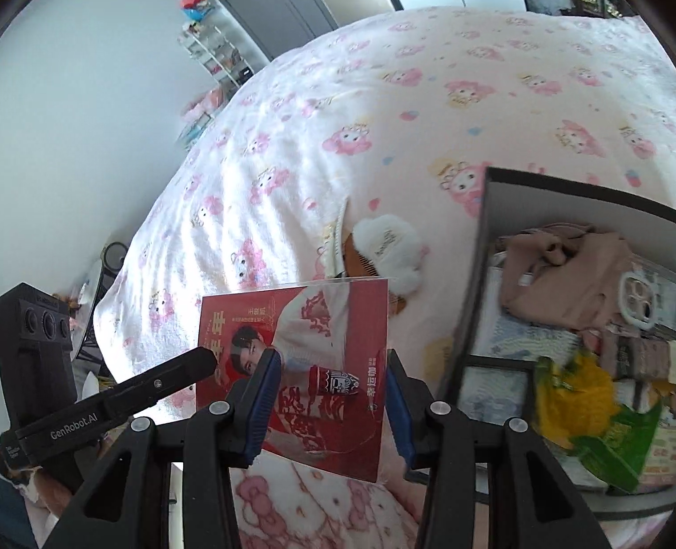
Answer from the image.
Q: What is the depth value of point 370,97 in centimetres?
A: 44.5
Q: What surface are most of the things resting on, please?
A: A bed with patterned bedding
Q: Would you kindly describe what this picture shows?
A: A black gripper holds a red packet with a person printed on it above a bed with pink cartoon-patterned bedding, beside a dark-rimmed box of assorted items.
Q: Is it point 374,382 or the black container at 478,264 that's farther from the camera?
A: black container at 478,264
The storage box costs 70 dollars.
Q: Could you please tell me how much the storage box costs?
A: 70 dollars
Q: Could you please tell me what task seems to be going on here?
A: Picking up a red packet
